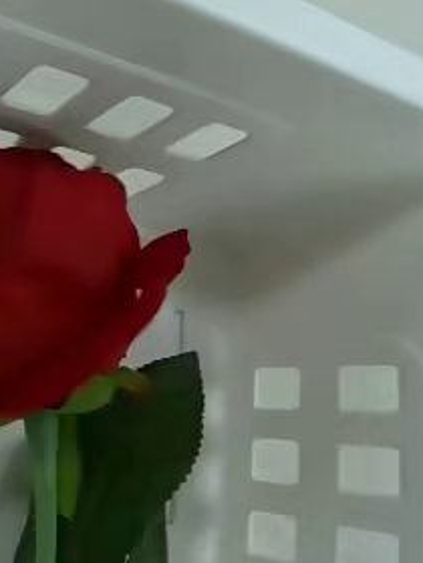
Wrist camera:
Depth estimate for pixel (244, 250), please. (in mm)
approx. 287 millimetres
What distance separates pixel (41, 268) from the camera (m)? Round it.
approx. 0.18 metres
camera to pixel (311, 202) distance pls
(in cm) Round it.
approx. 26 centimetres
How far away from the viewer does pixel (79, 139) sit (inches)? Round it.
approx. 8 inches
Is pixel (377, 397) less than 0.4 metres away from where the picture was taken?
yes
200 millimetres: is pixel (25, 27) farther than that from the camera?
no
